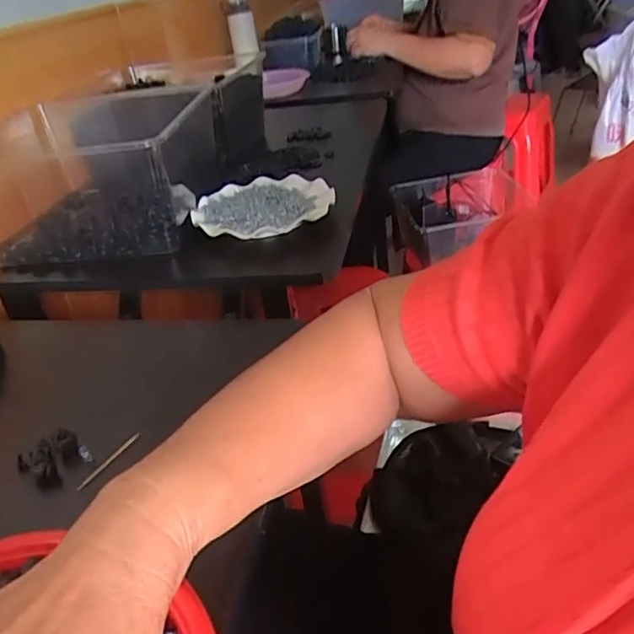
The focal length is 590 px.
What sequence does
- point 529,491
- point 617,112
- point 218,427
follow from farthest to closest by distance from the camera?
point 617,112
point 218,427
point 529,491

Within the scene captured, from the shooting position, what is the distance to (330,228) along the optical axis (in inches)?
29.27

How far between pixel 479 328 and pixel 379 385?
0.258 feet

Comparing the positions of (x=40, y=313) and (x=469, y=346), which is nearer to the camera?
(x=469, y=346)

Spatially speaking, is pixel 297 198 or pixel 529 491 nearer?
pixel 529 491

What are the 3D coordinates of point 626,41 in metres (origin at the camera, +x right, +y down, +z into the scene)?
(1.089, -0.967, 2.081)

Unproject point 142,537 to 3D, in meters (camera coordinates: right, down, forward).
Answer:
(-0.072, 0.092, 0.246)

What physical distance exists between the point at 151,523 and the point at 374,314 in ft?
0.632

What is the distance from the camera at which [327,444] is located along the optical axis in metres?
0.344

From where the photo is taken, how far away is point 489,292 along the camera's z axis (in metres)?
0.304

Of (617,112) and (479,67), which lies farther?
(617,112)

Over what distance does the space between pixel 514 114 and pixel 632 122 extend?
2.138 ft

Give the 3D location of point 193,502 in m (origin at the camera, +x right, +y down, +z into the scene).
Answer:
(-0.056, 0.084, 0.268)

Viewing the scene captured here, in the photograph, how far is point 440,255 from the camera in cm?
155.3

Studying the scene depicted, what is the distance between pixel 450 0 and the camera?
164.8 cm

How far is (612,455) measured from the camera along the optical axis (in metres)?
0.222

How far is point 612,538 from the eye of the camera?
210mm

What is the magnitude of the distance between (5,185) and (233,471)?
2.615 feet

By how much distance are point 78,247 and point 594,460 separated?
2.149 ft

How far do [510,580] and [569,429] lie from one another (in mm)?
66

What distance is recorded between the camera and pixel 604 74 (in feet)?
7.086

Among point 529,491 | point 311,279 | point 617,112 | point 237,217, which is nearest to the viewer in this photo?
point 529,491

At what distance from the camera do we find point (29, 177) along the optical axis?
886mm
